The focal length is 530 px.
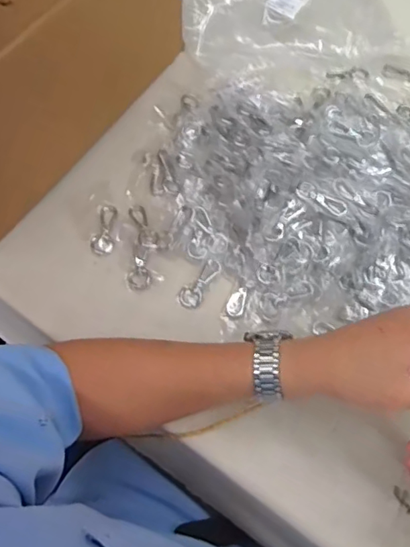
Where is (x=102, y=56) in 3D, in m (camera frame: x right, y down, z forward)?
(-0.103, -0.219, 0.537)

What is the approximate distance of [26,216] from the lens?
578mm

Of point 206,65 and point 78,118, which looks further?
point 206,65

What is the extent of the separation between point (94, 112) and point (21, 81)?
0.115m

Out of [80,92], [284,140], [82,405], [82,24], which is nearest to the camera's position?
[82,405]

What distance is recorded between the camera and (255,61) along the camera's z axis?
2.187ft

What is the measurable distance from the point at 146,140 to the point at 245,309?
0.237 metres

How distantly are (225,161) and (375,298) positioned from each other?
0.215 meters

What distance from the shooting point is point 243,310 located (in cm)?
53.8

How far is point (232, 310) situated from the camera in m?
0.540

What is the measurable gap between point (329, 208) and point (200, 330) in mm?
184

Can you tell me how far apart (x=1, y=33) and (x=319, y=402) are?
411 mm

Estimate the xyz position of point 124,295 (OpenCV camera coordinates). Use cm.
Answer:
(-8.3, 2.3, 55.1)

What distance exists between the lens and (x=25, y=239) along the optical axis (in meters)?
0.575

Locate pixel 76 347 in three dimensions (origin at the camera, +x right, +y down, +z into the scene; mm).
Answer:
(-110, 64, 455)

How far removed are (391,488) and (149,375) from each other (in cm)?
24.6

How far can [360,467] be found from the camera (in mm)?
478

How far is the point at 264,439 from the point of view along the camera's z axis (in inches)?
18.68

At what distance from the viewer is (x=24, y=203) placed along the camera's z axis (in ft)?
1.853

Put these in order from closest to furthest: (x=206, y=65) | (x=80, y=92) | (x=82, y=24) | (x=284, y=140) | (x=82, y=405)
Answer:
(x=82, y=405)
(x=82, y=24)
(x=80, y=92)
(x=284, y=140)
(x=206, y=65)

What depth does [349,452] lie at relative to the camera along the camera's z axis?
0.480 metres

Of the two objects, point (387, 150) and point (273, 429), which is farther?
point (387, 150)

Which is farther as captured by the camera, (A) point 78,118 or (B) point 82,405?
(A) point 78,118
